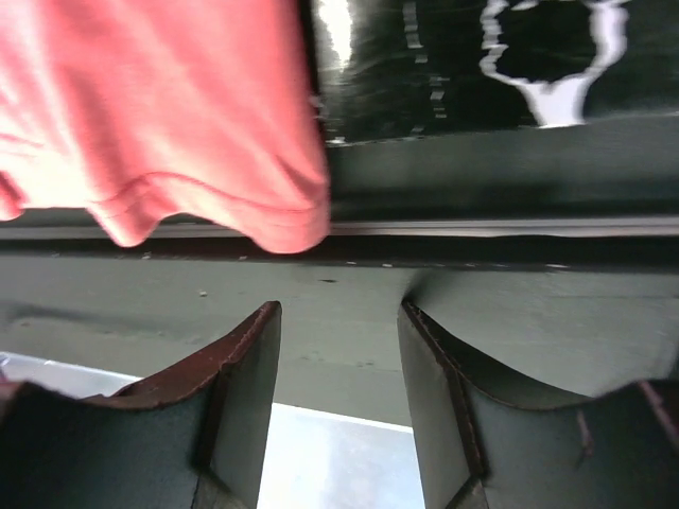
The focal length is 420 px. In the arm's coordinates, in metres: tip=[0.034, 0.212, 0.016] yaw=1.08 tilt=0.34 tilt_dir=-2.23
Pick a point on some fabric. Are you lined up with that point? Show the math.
Fabric: at (150, 110)
Spot straight below the gripper: (345, 297)
Gap right in the picture ≈ -0.052 m
Gap up in the picture ≈ 0.069 m
Picture right, in the arm's axes = (cos(yaw), sin(yaw)) = (cos(1.08), sin(1.08)) = (0.471, 0.882)
Picture up, in the arm's axes = (-sin(yaw), cos(yaw)) = (-0.882, 0.471)
Move = gap right * picture right + gap up * picture up = -0.052 * (0.471, 0.882) + 0.069 * (-0.882, 0.471) = (-0.085, -0.013) m
Target = tip + move = (0.034, 0.212) + (-0.085, -0.013) = (-0.051, 0.199) m
Distance to move = sqrt((-0.085)^2 + (-0.013)^2) = 0.086 m
Lined up (within 0.02 m)? 0.086 >= 0.02, so no
